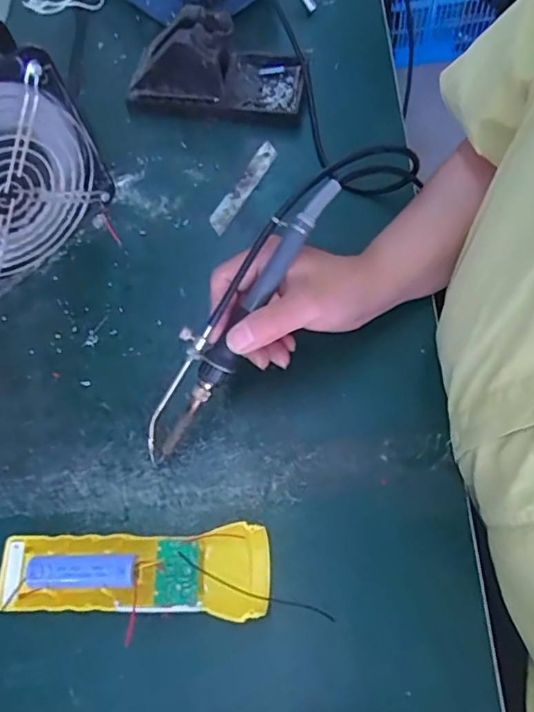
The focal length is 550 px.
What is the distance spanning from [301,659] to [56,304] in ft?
0.999

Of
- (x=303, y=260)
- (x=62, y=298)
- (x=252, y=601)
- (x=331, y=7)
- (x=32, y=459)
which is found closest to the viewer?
(x=252, y=601)

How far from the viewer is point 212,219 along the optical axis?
1.478ft

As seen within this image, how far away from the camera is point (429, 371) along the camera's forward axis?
387mm

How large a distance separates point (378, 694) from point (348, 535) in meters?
0.086

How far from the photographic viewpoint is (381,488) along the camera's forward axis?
1.169 feet

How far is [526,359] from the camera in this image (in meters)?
0.262

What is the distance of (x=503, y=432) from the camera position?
276mm

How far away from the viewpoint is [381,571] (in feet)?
1.116

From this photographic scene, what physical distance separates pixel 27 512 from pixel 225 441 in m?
0.138

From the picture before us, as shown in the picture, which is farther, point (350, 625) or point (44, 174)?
point (44, 174)

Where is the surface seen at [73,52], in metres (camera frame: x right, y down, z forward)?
(-0.196, -0.307, 0.547)

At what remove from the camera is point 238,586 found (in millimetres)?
316

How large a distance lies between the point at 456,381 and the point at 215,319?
15.1 cm

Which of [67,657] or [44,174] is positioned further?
[44,174]

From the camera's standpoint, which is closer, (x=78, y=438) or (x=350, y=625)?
(x=350, y=625)

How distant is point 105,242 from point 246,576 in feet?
0.928

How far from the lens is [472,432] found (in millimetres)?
306

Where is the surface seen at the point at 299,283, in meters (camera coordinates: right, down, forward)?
(0.021, -0.045, 0.341)

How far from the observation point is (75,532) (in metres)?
0.357

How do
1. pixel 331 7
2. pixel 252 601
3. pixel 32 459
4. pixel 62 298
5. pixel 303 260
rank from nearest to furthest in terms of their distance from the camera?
1. pixel 252 601
2. pixel 303 260
3. pixel 32 459
4. pixel 62 298
5. pixel 331 7

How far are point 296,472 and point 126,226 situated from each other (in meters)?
0.247

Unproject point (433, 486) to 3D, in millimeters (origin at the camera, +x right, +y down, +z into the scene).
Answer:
(108, 84, 353)
